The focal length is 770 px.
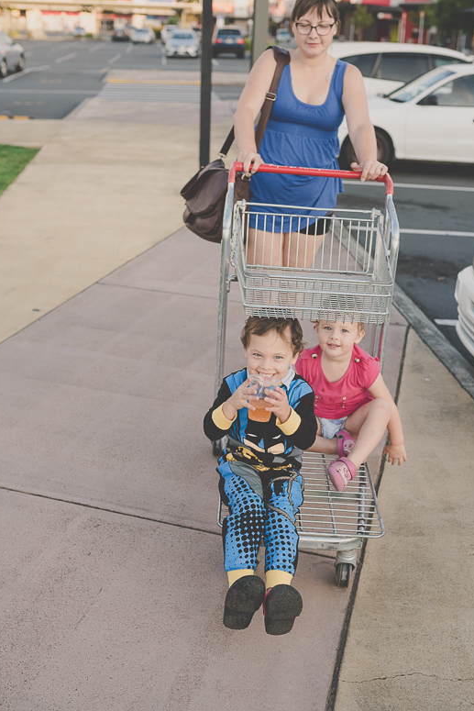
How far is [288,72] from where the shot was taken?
3436 mm

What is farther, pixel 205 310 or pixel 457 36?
pixel 457 36

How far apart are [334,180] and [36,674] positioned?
247 cm

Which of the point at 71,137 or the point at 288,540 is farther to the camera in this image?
the point at 71,137

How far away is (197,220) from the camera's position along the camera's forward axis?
3.75m

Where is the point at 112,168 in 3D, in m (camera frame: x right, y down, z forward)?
(-1.77, -2.65, 11.00)

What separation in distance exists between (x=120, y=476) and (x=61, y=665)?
1.19 m

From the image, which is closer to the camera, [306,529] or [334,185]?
[306,529]

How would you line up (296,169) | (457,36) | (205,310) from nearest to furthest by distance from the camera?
1. (296,169)
2. (205,310)
3. (457,36)

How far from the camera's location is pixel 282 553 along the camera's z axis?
107 inches

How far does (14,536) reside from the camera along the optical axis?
3.17 meters

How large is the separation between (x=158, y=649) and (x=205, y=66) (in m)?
7.82

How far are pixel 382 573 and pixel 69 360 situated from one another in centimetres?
252

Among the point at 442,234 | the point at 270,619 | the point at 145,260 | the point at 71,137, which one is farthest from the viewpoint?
the point at 71,137

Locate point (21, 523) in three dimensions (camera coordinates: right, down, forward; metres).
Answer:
(-0.91, 0.71, 3.26)

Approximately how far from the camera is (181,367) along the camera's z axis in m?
4.80

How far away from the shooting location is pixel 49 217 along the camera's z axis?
27.2 feet

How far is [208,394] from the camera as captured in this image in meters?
4.49

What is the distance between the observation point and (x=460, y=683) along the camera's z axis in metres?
2.54

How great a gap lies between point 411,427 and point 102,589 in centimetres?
211

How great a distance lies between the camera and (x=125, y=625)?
8.96 ft

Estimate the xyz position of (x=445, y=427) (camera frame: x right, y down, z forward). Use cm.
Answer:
(119, 41, 434)

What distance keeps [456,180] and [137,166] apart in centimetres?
491
